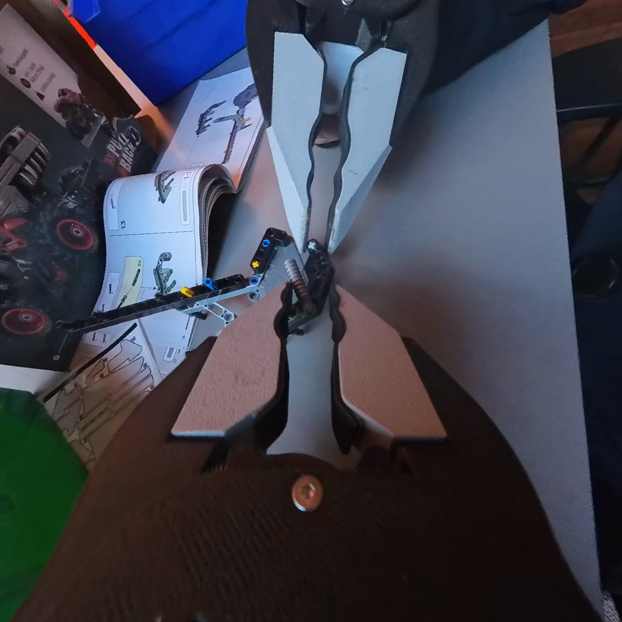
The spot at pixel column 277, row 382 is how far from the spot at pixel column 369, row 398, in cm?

2.7

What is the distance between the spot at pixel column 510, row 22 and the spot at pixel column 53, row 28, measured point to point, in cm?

44.0

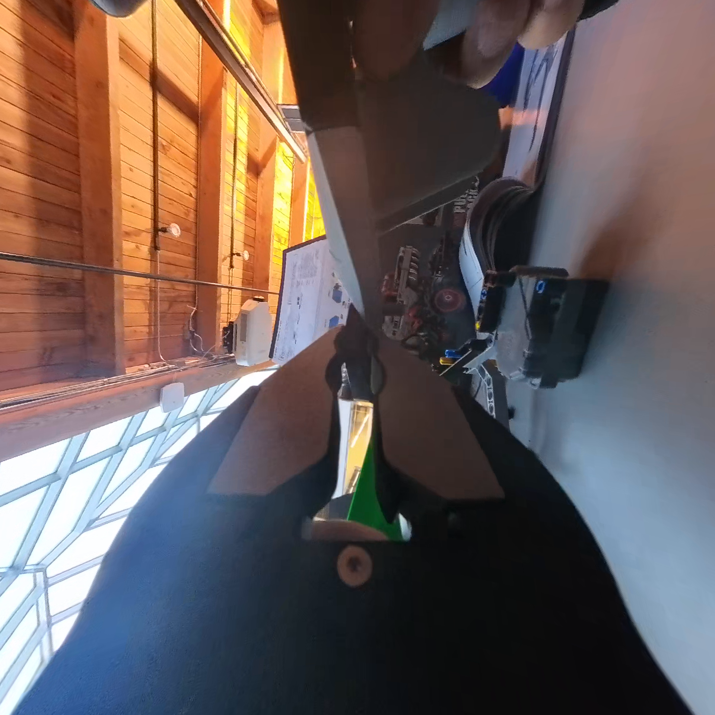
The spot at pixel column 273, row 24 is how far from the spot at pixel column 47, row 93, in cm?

378.5

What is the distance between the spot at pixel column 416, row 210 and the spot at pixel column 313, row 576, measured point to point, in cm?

12.7

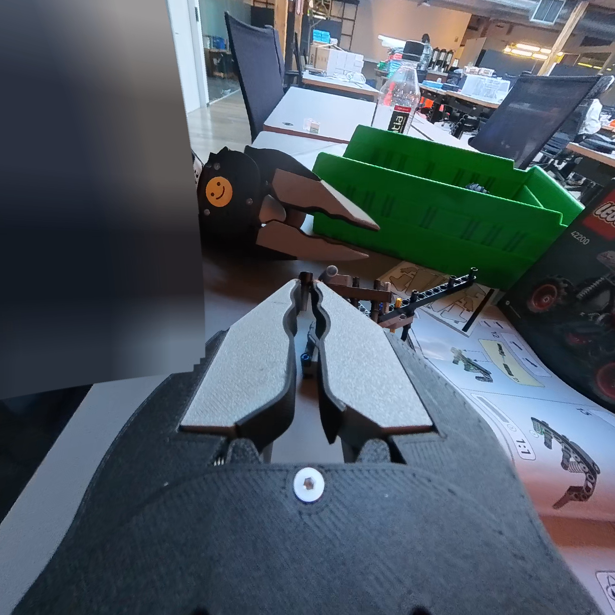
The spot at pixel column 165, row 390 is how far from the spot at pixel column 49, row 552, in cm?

12.8

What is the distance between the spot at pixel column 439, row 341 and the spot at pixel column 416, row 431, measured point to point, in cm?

20.5

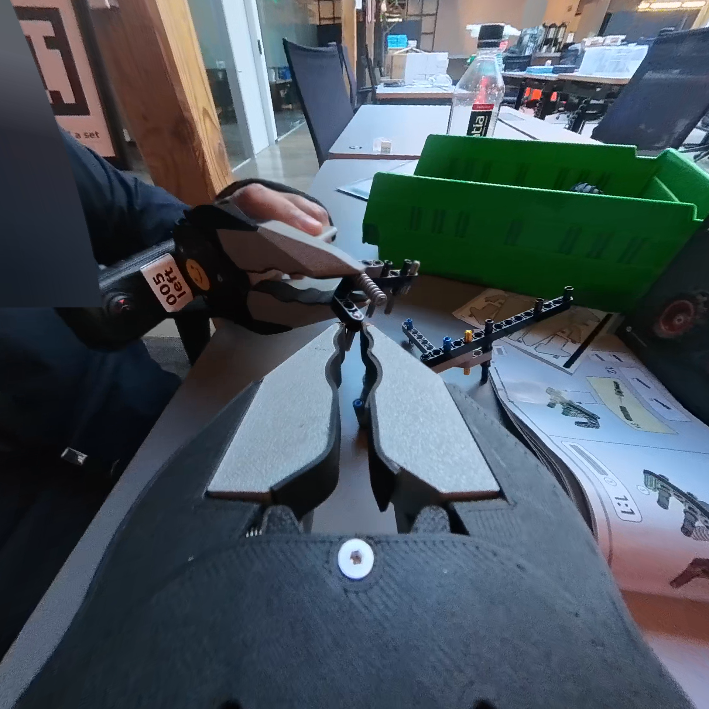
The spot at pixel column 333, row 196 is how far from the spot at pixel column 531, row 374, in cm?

47.1

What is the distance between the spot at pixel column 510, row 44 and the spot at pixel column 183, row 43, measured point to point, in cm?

610.3

